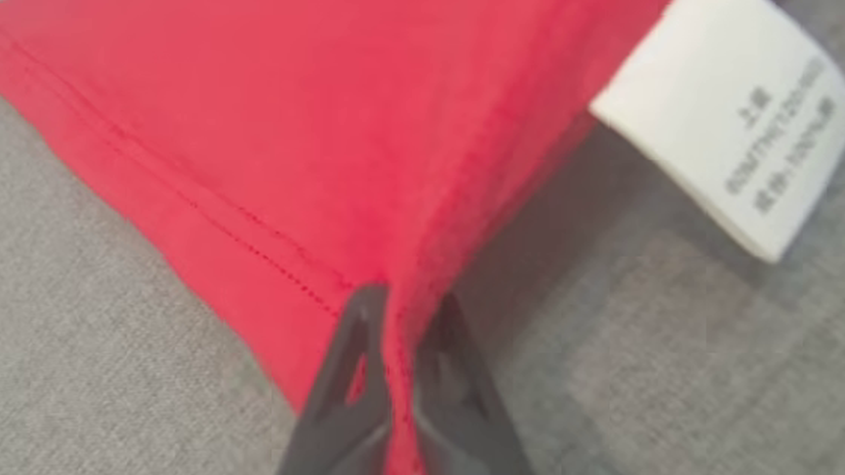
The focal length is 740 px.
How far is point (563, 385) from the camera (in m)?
0.120
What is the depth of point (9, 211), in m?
0.214
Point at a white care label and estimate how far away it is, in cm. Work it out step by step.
Location: (728, 97)
Endpoints: (677, 182), (807, 35)
Apparent size = √((807 - 677)² + (182 - 35)²) = 196 px
Physical size ≈ 2.5 cm
Distance = focal length × physical size / apparent size = 740 × 2.5 / 196 = 9.4 cm
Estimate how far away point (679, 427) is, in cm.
11.1
